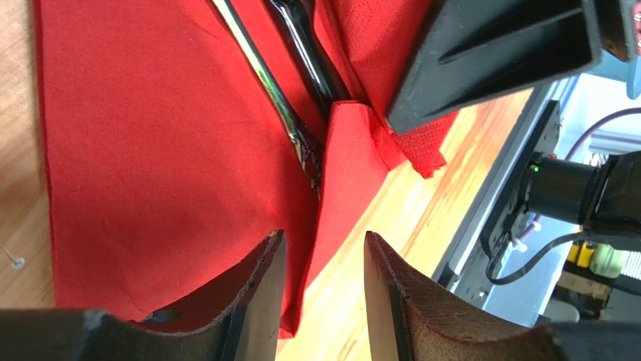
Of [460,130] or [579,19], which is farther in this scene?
[460,130]

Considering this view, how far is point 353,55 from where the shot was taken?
6.42 inches

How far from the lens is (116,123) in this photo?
0.113 m

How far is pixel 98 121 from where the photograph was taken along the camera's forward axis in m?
0.109

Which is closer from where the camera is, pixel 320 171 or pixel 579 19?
pixel 579 19

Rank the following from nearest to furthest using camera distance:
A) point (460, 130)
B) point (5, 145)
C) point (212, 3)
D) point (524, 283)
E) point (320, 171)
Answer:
1. point (5, 145)
2. point (212, 3)
3. point (320, 171)
4. point (460, 130)
5. point (524, 283)

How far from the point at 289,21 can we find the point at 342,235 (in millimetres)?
105

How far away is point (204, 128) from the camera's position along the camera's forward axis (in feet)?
0.437

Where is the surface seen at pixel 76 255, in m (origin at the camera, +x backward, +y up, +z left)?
(-0.113, -0.022, 0.070)

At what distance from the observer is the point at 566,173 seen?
0.387 meters

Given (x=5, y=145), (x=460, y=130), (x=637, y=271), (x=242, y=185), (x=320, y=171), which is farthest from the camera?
(x=637, y=271)

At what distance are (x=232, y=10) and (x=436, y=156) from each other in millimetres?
113

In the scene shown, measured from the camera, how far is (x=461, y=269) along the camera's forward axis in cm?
36.6

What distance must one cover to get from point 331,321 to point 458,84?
0.474 ft

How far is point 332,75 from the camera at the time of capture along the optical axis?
0.169m

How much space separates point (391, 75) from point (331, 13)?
35 mm

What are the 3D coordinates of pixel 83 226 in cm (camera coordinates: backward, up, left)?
(-11.2, -1.3, 6.7)

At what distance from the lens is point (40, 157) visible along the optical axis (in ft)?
0.337

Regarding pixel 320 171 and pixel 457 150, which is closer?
pixel 320 171

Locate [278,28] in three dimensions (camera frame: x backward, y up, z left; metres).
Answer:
(-0.145, 0.055, 0.015)

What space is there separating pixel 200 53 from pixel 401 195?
0.159 metres

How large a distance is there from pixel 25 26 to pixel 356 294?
201mm

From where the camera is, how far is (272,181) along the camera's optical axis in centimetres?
16.1
